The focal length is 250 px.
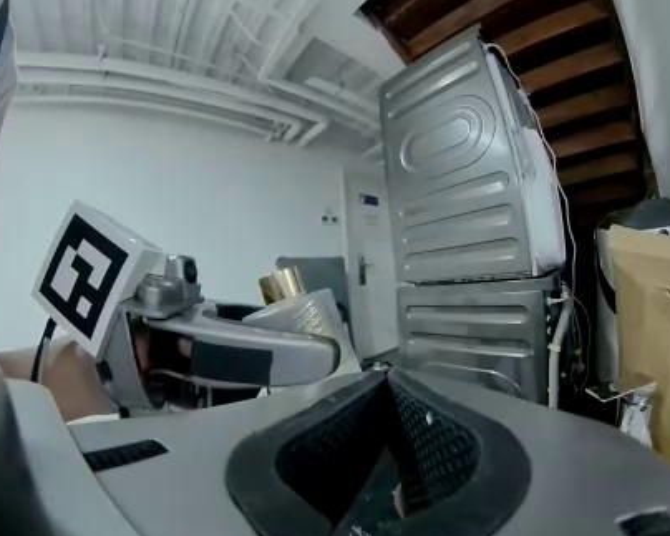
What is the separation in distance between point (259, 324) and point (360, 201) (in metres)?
2.68

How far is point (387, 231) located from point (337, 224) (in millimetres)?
700

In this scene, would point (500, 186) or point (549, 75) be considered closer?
point (500, 186)

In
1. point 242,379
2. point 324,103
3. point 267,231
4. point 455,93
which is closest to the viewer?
point 242,379

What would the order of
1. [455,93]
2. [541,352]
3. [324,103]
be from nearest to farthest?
[541,352] → [455,93] → [324,103]

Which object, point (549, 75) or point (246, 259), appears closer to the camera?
point (549, 75)

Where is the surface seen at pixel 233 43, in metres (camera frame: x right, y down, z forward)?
(-0.810, -1.567, 1.392)

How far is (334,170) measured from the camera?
8.337 ft

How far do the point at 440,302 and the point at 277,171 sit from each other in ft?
6.43

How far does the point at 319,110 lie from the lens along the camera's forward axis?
1.93 metres

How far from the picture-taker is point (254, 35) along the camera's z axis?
1.34 m

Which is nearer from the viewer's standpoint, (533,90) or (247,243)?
(533,90)

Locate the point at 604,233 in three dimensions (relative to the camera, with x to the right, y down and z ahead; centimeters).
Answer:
(118.4, -13.6, 71.5)

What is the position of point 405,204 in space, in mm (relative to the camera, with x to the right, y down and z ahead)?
(237, -215, 808)

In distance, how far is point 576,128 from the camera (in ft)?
3.46

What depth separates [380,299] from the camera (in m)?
2.73

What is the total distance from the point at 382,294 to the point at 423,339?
1977 mm

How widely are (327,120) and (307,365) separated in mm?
2246

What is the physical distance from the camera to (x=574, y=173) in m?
1.27

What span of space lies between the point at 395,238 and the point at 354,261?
172.5cm

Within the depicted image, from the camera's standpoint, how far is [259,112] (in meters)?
1.82

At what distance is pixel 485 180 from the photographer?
0.58 meters

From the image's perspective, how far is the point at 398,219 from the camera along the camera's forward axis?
2.748ft
